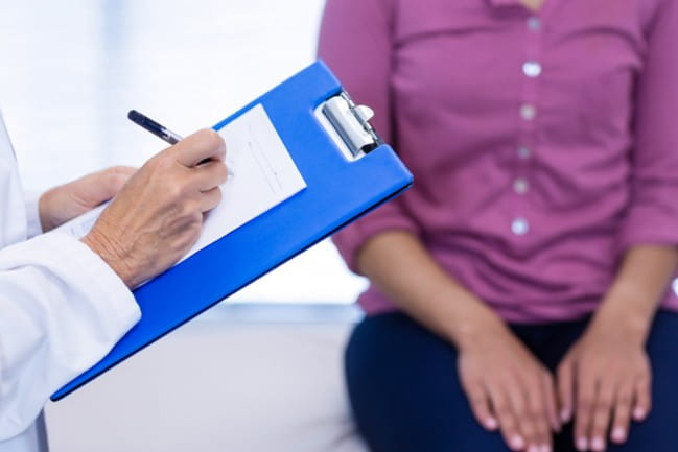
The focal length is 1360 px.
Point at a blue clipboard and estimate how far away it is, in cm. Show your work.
Pixel: (283, 221)
Opposite edges: (54, 400), (368, 109)
Span in the image = √((368 - 54)² + (400 - 109)²) = 428 px
Actual span ≈ 31.8 cm
Depth = focal length · actual span / span in the image = 1360 · 31.8 / 428 = 101.0 cm
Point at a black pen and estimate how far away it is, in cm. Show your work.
Pixel: (154, 126)
Opposite edges: (127, 113), (179, 141)
Span in the image = √((179 - 127)² + (141 - 113)²) = 59 px
Actual span ≈ 4.6 cm
Depth = focal length · actual span / span in the image = 1360 · 4.6 / 59 = 106.0 cm
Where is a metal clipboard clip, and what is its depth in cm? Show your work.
Pixel: (348, 125)
Opposite edges: (327, 99), (370, 150)
Span in the image = √((370 - 327)² + (150 - 99)²) = 67 px
Actual span ≈ 5.1 cm
Depth = focal length · actual span / span in the image = 1360 · 5.1 / 67 = 103.5 cm
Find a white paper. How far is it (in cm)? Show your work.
Pixel: (243, 182)
Opposite edges: (76, 236), (287, 155)
Span in the image = √((287 - 76)² + (236 - 155)²) = 226 px
Actual span ≈ 17.5 cm
Depth = focal length · actual span / span in the image = 1360 · 17.5 / 226 = 105.3 cm
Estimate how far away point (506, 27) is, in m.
1.320
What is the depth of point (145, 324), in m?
1.006
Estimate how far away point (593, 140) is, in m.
1.335
